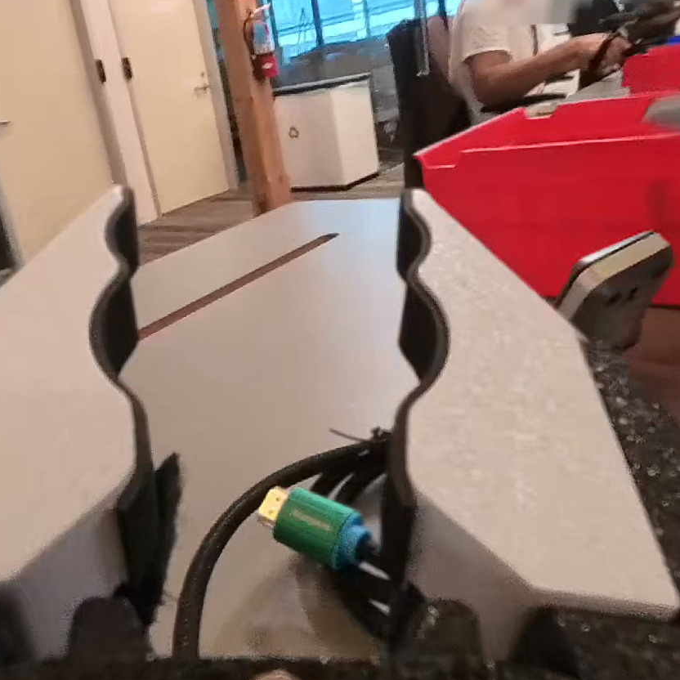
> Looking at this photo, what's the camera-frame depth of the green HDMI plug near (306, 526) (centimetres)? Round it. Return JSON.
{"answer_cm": 23}
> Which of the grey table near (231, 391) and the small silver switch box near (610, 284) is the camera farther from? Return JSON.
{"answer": "grey table"}
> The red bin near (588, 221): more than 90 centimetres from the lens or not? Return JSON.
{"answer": false}
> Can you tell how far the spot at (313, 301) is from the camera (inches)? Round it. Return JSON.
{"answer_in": 20}
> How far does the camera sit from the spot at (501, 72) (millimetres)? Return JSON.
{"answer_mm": 1955}
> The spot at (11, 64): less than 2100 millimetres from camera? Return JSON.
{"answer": false}
